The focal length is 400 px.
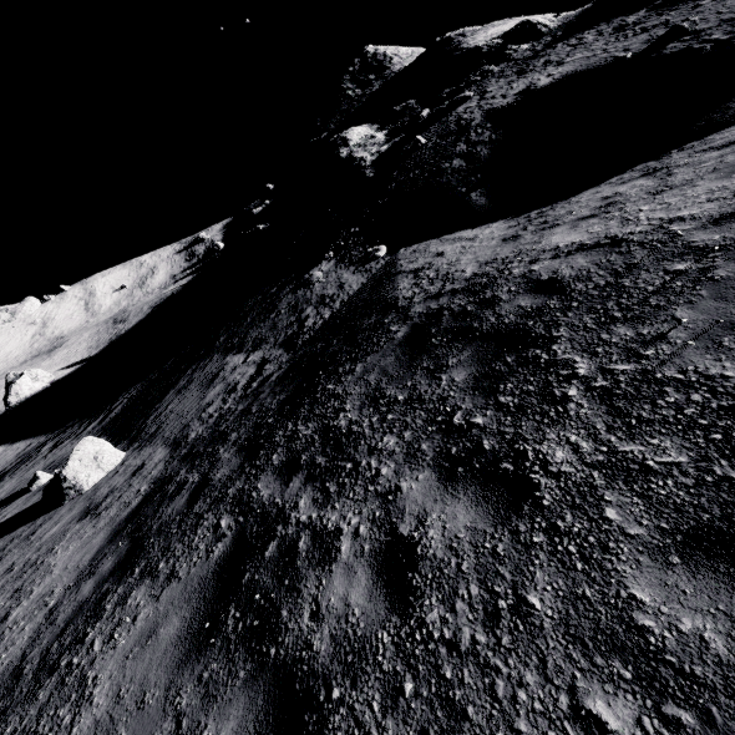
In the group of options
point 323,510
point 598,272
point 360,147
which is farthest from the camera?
point 360,147

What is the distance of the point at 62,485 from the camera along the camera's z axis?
9.82m

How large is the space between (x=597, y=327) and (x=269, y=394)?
251 inches

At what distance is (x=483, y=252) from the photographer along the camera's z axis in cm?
882

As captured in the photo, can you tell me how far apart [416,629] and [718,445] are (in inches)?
88.6

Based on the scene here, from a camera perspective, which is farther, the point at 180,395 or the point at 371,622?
the point at 180,395

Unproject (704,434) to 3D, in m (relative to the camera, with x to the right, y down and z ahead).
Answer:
(2.22, 0.44, 2.67)

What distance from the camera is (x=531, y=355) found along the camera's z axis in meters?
4.36

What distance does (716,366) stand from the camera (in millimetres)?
3028

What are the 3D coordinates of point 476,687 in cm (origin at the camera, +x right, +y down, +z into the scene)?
(59, 174, 221)

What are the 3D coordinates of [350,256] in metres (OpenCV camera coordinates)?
(-0.69, -4.53, 16.04)

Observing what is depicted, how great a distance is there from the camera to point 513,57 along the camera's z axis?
83.1ft

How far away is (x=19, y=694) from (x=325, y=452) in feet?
13.3

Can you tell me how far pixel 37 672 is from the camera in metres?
4.39

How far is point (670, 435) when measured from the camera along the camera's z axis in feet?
9.13

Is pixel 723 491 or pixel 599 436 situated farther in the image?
pixel 599 436

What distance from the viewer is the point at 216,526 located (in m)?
4.86

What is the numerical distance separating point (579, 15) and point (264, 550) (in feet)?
118

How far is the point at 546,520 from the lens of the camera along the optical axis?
275cm

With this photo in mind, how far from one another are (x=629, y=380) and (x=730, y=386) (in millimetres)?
635

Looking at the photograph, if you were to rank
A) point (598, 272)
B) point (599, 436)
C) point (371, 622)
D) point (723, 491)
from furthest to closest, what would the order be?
1. point (598, 272)
2. point (599, 436)
3. point (371, 622)
4. point (723, 491)

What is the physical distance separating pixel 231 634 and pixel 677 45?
19276mm

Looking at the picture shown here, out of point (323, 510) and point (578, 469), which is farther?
point (323, 510)
